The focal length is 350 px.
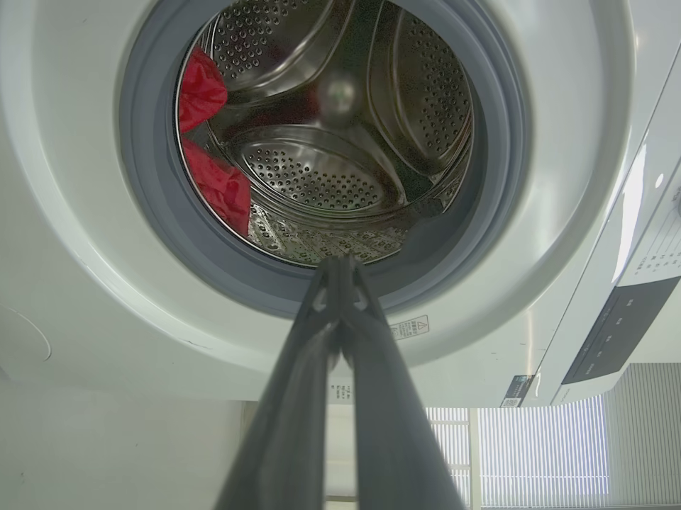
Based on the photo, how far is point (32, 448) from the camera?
550 millimetres

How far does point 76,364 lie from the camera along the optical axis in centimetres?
44.7

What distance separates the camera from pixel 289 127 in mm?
668

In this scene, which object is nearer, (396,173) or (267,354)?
(267,354)

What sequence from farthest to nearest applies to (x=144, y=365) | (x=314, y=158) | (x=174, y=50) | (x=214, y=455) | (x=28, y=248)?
(x=214, y=455), (x=314, y=158), (x=144, y=365), (x=28, y=248), (x=174, y=50)

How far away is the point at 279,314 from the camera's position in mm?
401

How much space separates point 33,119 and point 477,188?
1.262 feet

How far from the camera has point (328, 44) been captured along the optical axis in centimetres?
57.4

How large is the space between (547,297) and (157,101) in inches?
15.67

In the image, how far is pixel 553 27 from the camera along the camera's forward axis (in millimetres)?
232

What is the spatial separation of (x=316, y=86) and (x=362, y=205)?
0.848 feet

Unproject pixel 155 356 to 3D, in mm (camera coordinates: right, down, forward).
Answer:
(-222, 122, 424)

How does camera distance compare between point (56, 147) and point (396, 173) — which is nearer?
point (56, 147)

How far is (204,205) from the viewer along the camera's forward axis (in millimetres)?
418

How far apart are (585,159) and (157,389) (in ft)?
1.79

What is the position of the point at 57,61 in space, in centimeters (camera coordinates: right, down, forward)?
(-22.0, -15.1, 26.3)

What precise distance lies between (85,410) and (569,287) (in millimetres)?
827

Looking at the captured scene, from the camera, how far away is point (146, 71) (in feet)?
0.87

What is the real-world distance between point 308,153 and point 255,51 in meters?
0.20

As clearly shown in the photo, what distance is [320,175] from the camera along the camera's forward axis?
2.385 feet

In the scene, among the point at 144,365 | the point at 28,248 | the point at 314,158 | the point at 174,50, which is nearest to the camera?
the point at 174,50

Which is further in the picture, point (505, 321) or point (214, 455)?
point (214, 455)

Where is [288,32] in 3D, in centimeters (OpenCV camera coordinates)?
(-8.8, -37.5, 57.7)
